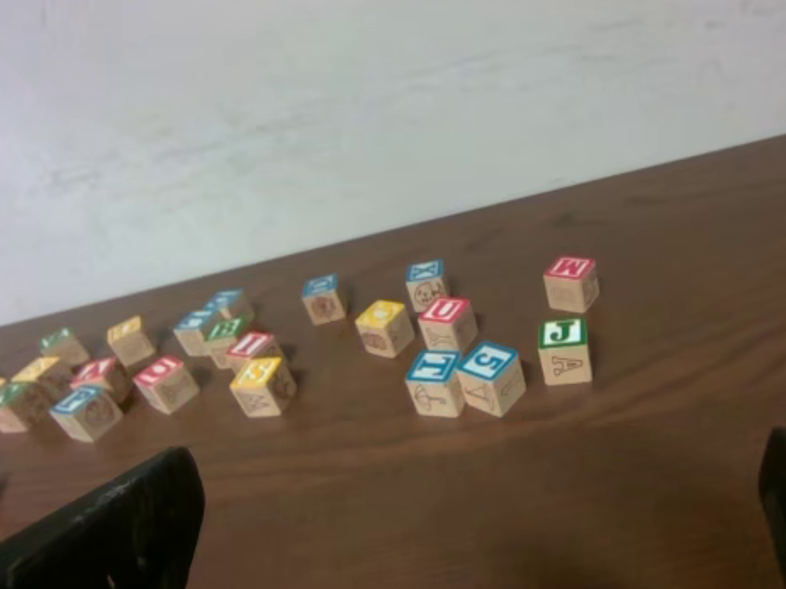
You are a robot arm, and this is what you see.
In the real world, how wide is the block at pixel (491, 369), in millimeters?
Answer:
42 mm
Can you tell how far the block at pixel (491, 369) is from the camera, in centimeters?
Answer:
33.5 cm
